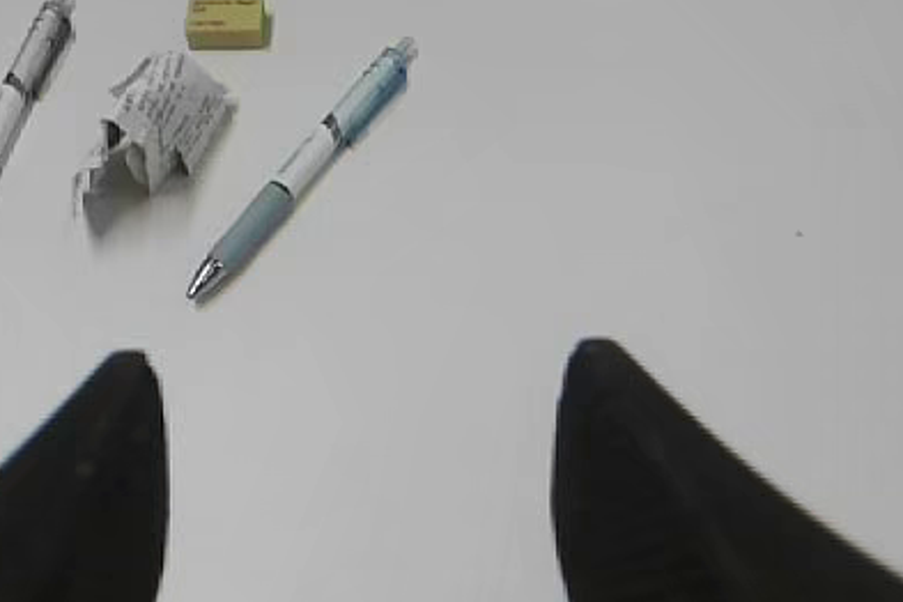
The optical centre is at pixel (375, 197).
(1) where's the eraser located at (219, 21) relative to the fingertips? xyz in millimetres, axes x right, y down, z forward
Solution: (-63, -98, 347)
